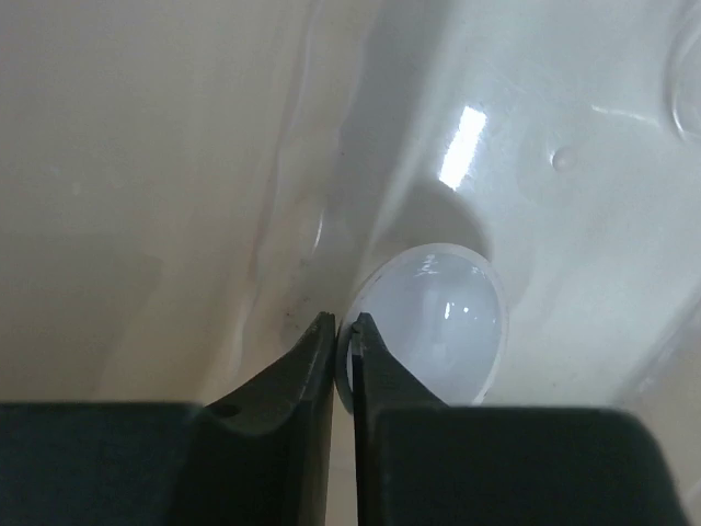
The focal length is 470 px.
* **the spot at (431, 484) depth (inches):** 1.2
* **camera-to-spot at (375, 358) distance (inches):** 3.9
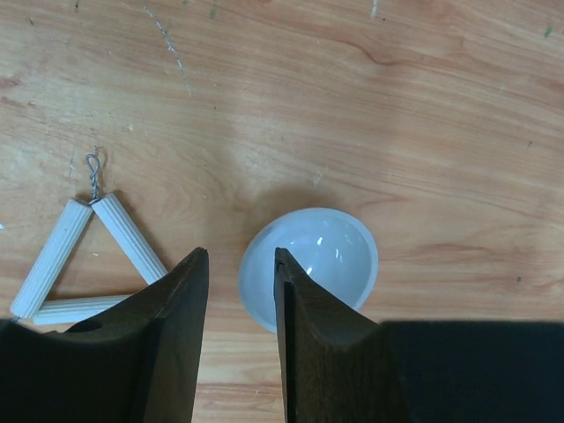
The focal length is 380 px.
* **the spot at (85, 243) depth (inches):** 6.5
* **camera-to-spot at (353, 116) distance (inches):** 7.0
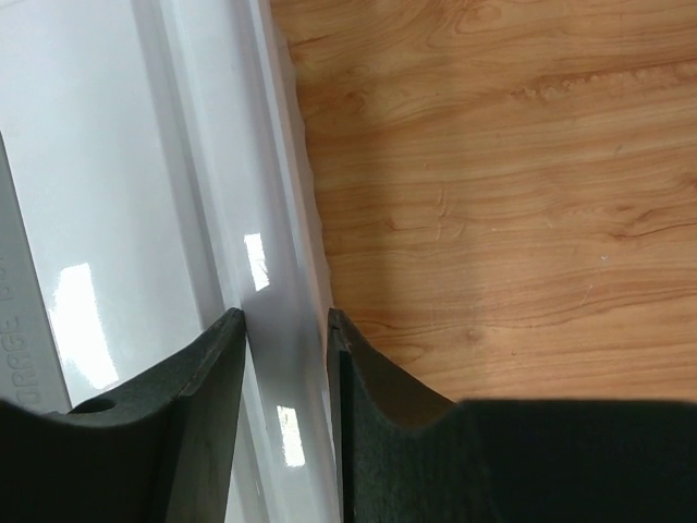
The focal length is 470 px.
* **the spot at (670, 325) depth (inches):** 10.7
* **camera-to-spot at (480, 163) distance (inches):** 10.7
